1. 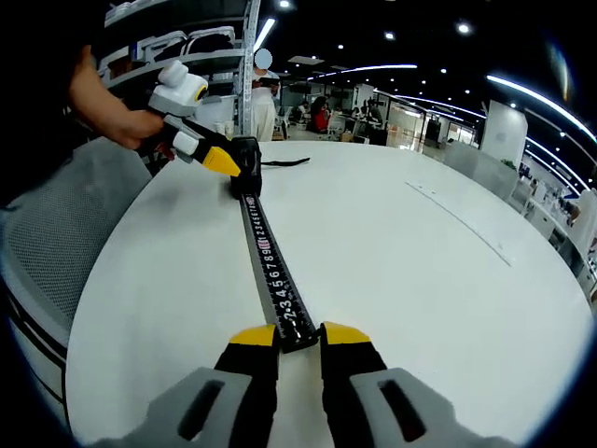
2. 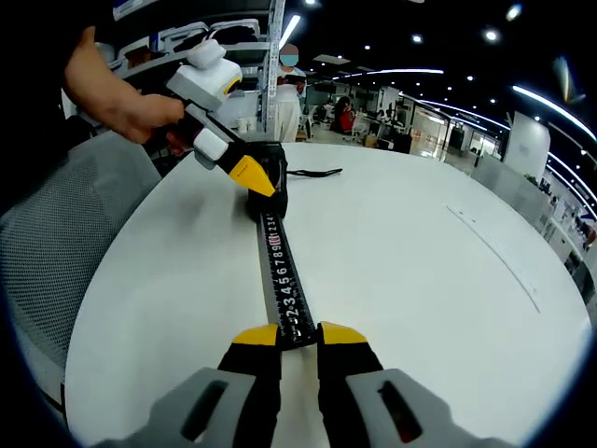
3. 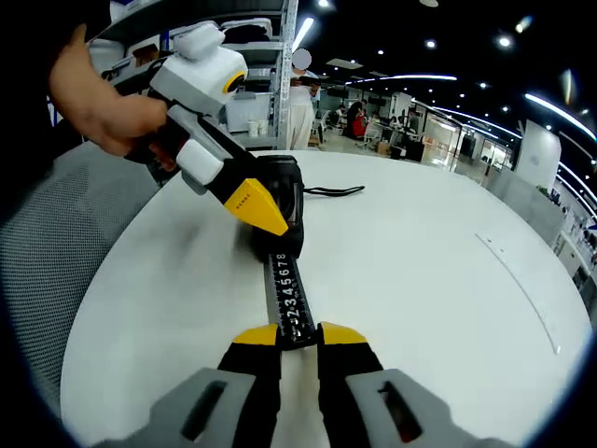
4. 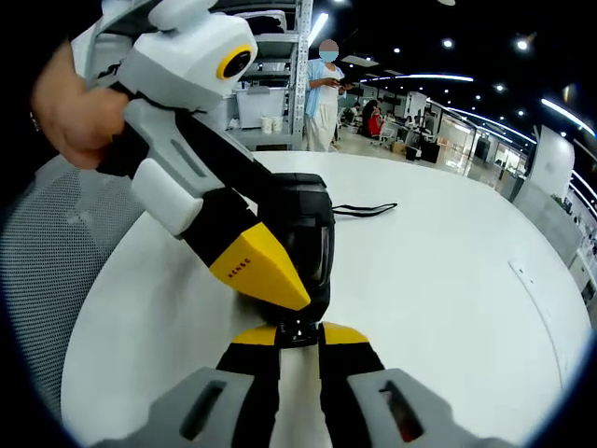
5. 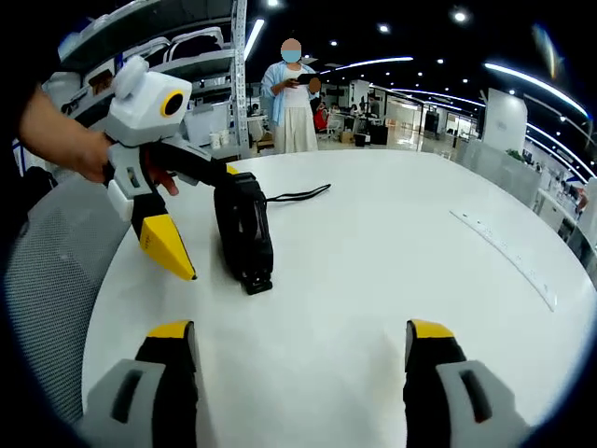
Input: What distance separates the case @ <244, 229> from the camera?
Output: 16.5 cm
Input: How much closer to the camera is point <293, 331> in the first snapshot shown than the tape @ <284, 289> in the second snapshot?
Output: 2.9 cm
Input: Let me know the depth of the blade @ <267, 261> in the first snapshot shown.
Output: 16.7 cm
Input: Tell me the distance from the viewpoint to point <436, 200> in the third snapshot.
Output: 35.5 cm
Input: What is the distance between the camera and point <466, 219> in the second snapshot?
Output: 29.4 cm
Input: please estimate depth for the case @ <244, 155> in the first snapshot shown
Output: 25.9 cm
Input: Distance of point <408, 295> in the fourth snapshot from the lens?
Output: 15.5 cm
